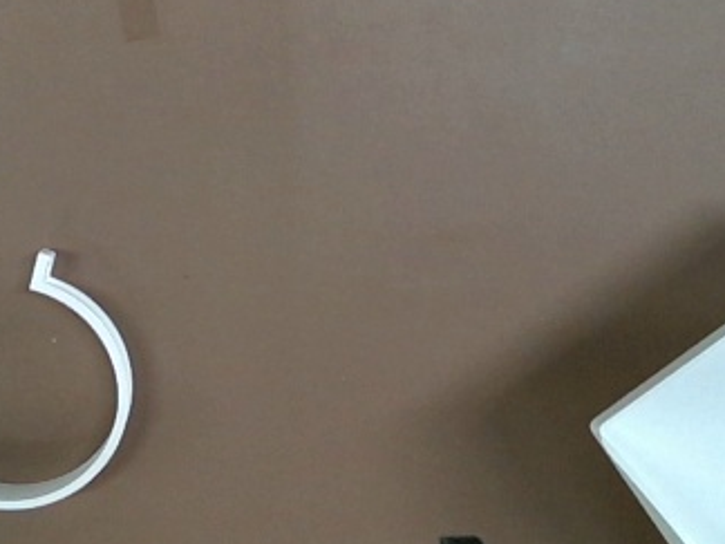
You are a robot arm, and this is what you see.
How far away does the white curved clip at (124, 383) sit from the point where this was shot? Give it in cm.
57.2
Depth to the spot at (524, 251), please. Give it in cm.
61.7
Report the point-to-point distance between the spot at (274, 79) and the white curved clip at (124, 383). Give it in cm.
22.7
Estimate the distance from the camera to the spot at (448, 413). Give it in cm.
62.6
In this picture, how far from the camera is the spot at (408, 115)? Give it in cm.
58.9
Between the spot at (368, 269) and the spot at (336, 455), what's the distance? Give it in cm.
13.3
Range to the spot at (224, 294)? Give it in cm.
58.7
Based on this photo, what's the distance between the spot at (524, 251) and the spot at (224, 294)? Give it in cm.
20.8
